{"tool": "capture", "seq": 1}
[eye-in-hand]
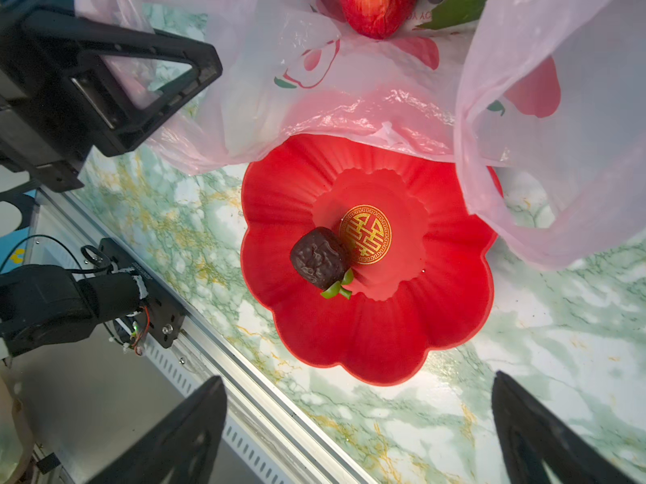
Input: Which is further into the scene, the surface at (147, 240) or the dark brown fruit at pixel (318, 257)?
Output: The surface at (147, 240)
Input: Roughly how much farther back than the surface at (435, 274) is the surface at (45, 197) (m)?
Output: 0.329 metres
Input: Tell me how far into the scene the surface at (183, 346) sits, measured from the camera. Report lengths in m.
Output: 0.439 metres
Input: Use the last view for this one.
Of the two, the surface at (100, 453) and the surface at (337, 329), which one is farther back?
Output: The surface at (100, 453)
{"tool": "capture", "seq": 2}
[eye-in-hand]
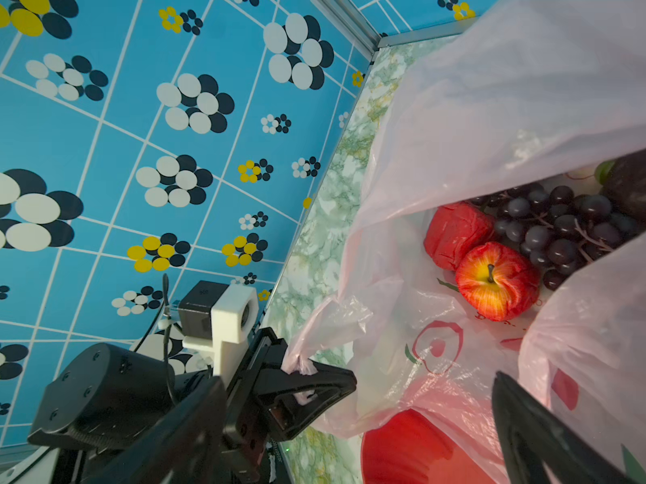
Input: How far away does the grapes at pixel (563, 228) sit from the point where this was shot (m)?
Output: 0.190 metres
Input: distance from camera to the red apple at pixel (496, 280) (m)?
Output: 0.219 metres
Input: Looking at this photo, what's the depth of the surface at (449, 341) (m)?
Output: 0.249 metres
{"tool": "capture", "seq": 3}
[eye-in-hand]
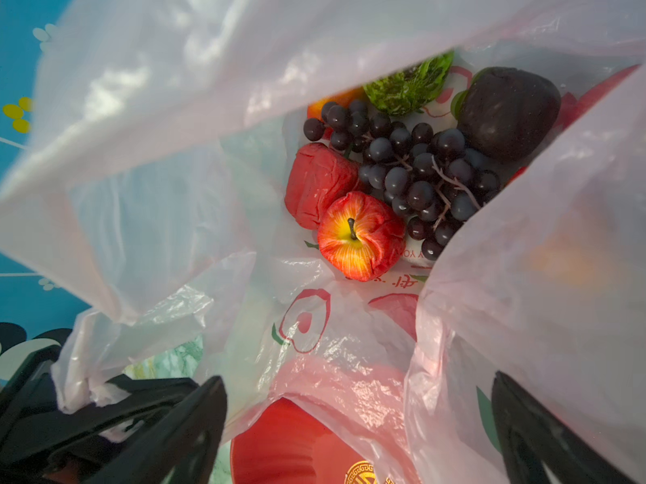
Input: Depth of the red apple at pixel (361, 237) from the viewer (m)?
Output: 0.196 metres
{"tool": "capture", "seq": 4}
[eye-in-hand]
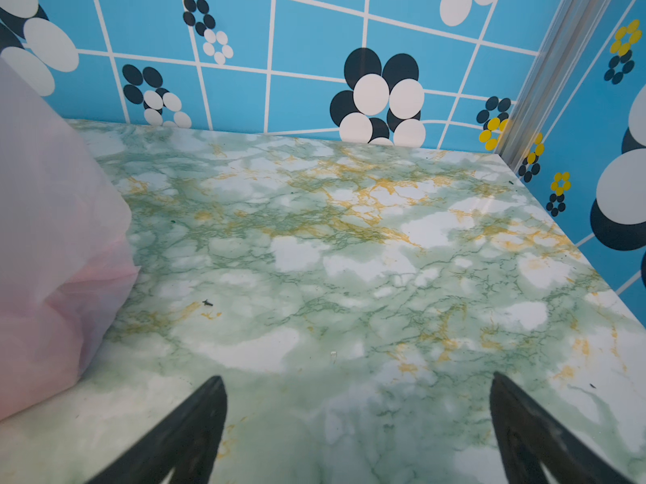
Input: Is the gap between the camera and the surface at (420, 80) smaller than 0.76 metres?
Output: Yep
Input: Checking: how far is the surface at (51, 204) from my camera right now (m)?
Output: 0.125 metres
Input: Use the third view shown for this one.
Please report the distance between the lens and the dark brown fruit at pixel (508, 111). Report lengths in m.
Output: 0.155 metres
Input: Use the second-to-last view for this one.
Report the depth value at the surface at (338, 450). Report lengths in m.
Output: 0.258 metres
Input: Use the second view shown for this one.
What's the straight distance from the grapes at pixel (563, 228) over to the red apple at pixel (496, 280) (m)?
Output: 0.064 metres
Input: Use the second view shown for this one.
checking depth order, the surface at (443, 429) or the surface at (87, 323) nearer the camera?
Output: The surface at (443, 429)
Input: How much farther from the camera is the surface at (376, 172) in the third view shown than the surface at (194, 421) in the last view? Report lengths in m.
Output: 0.127 metres
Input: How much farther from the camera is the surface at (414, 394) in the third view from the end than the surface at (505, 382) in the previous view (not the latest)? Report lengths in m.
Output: 0.189 metres
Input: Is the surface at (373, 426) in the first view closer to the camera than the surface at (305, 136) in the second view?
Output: Yep
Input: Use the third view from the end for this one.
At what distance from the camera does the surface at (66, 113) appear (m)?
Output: 0.458 metres
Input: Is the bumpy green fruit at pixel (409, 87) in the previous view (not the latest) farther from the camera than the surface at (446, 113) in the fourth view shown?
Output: Nope
